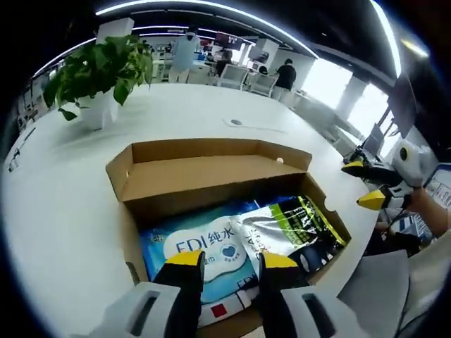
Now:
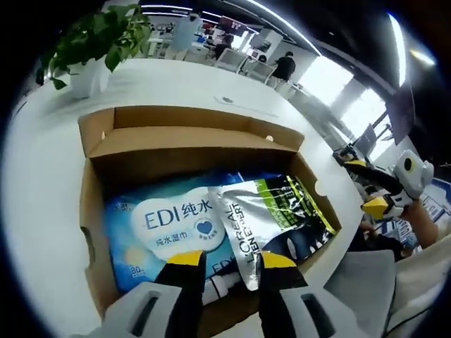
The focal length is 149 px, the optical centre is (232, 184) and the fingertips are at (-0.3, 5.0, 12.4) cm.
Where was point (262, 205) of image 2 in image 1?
[277, 228]
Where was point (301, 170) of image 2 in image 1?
[311, 189]
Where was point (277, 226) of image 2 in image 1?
[291, 244]
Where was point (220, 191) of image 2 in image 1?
[239, 219]
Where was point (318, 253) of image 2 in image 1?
[329, 264]
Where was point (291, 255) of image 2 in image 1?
[304, 268]
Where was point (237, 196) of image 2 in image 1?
[254, 222]
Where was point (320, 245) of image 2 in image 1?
[331, 257]
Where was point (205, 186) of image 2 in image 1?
[226, 216]
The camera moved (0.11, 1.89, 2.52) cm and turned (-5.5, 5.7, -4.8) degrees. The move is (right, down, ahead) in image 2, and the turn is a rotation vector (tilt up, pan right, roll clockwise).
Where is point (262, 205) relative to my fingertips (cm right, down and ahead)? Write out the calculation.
Match in image 1: (277, 228)
Lens distortion: too large to triangulate
Estimated depth ≈ 17.2 cm
Right of the camera ≈ 3.5 cm
Down from the camera ≈ 2.6 cm
From the fingertips = (right, down, depth) − fingertips = (3.5, 2.6, 17.2) − (-0.3, 5.0, 12.4) = (3.8, -2.4, 4.8) cm
Between the fingers? no
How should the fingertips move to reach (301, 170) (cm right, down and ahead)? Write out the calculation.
Match in image 1: (311, 189)
Lens distortion: too large to triangulate
Estimated depth ≈ 23.3 cm
Right of the camera ≈ 11.8 cm
Down from the camera ≈ -2.3 cm
From the fingertips = (right, down, depth) − fingertips = (11.8, -2.3, 23.3) − (-0.3, 5.0, 12.4) = (12.1, -7.3, 10.9) cm
Between the fingers? no
